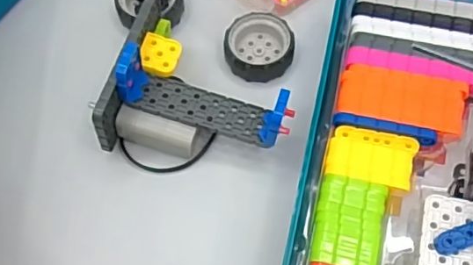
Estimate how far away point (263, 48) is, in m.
0.37
